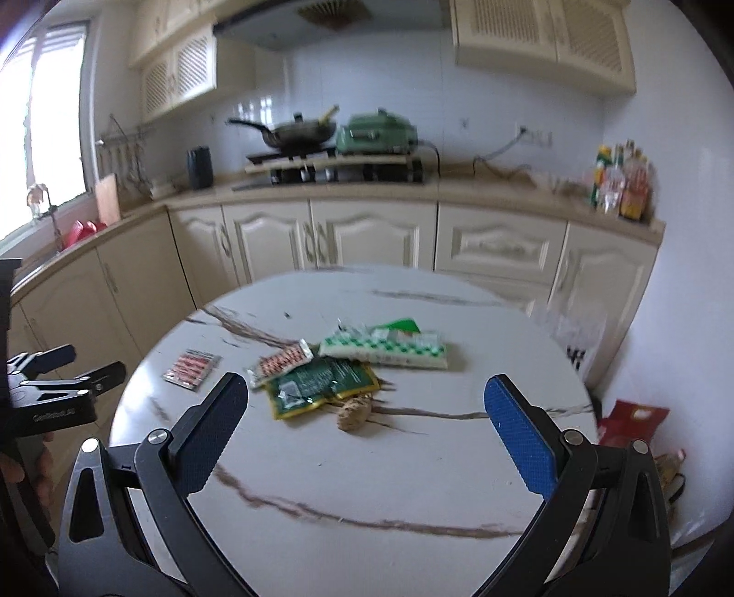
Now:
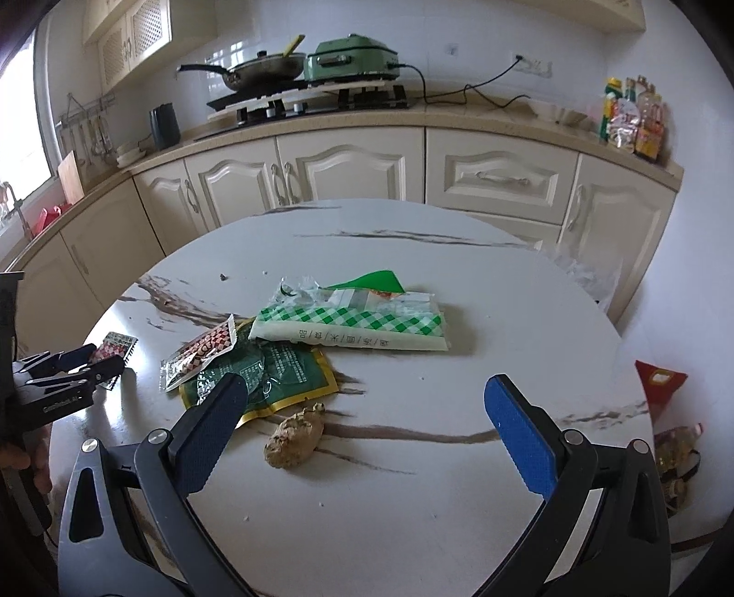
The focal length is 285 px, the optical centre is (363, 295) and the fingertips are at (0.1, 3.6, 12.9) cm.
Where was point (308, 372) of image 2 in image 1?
[360, 377]
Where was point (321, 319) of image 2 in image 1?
[370, 346]
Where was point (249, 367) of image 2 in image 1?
[321, 372]
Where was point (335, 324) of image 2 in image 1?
[378, 349]
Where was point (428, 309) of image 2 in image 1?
[436, 343]
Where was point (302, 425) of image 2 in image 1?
[360, 403]
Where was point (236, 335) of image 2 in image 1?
[310, 353]
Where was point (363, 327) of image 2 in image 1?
[395, 351]
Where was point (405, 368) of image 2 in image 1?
[421, 377]
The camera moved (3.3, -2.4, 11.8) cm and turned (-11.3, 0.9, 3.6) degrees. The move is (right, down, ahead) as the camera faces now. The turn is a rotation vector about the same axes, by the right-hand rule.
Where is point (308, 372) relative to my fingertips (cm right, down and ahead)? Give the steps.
Match in image 1: (360, 377)
Lens distortion: small
Without the rotation = (360, 377) rotated by (11.3, -0.9, -3.6) degrees = (359, 319)
Parallax in y = 319 − 372 = -53 px
Pixels from centre = 319 − 295 = 24 px
Depth = (focal length × move down − pixels from centre × move ahead) ÷ parallax = (285 × (-2.4) − 24 × 11.8) ÷ (-53) = (-684 − 283.2) ÷ (-53) = -967.2 ÷ (-53) = 18.2 cm
Right of the camera ≈ -3.7 cm
Down from the camera ≈ 5.1 cm
Offset = (right, down, depth) − fingertips = (-3.7, 5.1, 18.2) − (0.1, 3.6, 12.9) = (-3.8, 1.5, 5.3) cm
Between the fingers? no
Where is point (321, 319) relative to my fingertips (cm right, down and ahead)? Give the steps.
Match in image 1: (370, 346)
Lens distortion: small
Without the rotation = (370, 346) rotated by (11.3, -0.9, -3.6) degrees = (367, 289)
Parallax in x = 367 − 321 = 46 px
Pixels from centre = 367 − 363 = 4 px
Depth = (focal length × move right − pixels from centre × move ahead) ÷ parallax = (285 × 3.3 − 4 × 11.8) ÷ 46 = (940.5 − 47.2) ÷ 46 = 893.3 ÷ 46 = 19.4 cm
Right of the camera = (x − centre x) × depth ÷ focal length = (321 − 363) × 19.4 ÷ 285 = -2.9 cm
Down from the camera = (y − centre y) × depth ÷ focal length = (319 − 295) × 19.4 ÷ 285 = 1.6 cm
Offset = (right, down, depth) − fingertips = (-2.9, 1.6, 19.4) − (0.1, 3.6, 12.9) = (-3.0, -2.0, 6.5) cm
Between the fingers? no
